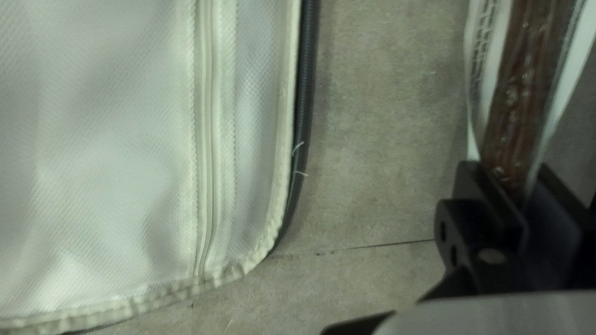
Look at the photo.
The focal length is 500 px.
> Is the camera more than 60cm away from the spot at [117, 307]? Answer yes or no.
no
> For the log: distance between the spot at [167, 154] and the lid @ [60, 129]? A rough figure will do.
5cm
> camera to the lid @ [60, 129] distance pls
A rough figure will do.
21cm
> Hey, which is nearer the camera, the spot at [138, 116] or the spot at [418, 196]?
the spot at [138, 116]
